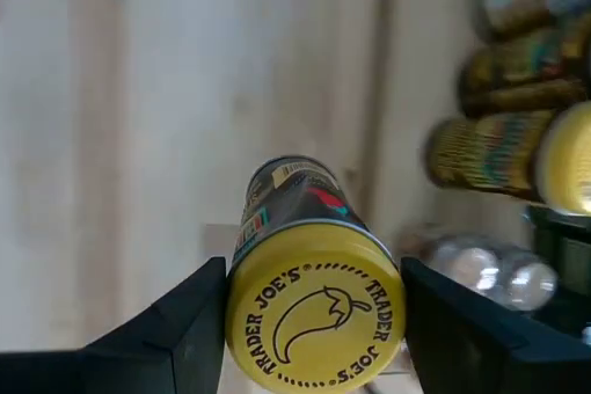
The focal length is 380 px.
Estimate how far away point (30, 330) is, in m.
0.270
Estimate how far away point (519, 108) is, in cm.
20.8
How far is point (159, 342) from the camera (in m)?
0.060
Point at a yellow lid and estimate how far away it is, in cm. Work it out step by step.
Position in the image: (315, 323)
Opposite edges: (227, 311), (403, 311)
Apparent size = 403 − 227 = 176 px
Actual size ≈ 4.3 cm
Distance from the camera = focal length × actual size / apparent size = 380 × 4.3 / 176 = 9.3 cm
